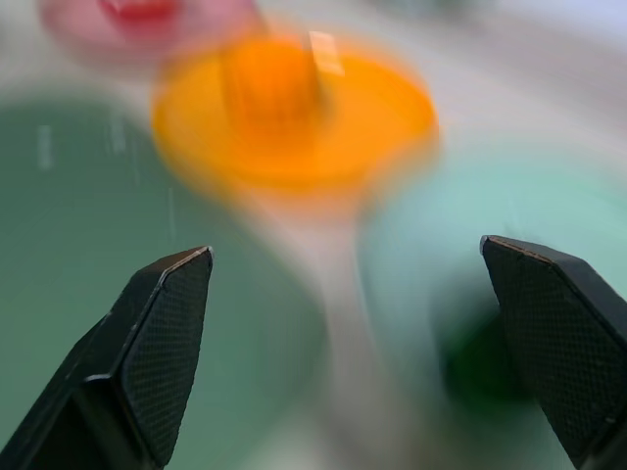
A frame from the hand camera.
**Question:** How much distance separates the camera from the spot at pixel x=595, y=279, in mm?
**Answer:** ~69mm.

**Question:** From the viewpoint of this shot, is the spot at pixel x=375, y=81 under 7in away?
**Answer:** No.

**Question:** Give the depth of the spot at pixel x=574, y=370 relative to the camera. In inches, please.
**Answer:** ~2.6in.

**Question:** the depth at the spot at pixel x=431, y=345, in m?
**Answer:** ~0.173m.

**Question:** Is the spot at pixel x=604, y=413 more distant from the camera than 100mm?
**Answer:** No.

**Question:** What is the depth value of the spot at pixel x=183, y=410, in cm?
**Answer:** ~7.7cm.

